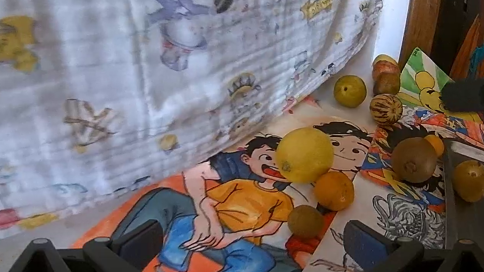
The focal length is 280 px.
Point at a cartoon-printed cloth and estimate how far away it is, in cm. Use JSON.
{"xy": [122, 34], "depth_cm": 14.1}
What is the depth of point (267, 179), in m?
0.288
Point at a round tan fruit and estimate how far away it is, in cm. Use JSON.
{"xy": [385, 106], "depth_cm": 38.7}
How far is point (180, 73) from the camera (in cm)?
18.5
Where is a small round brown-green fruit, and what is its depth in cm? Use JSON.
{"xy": [413, 156], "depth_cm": 27.9}
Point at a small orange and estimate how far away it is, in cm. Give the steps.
Pixel: (334, 192)
Endpoints: (325, 173), (343, 209)
Span in pixels = sqrt((343 - 325)**2 + (209 - 173)**2) = 40 px
Real span ~ 3.7 cm
Depth = focal length * real span / span in pixels = 280 * 3.7 / 40 = 25.9 cm
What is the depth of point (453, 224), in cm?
22.6
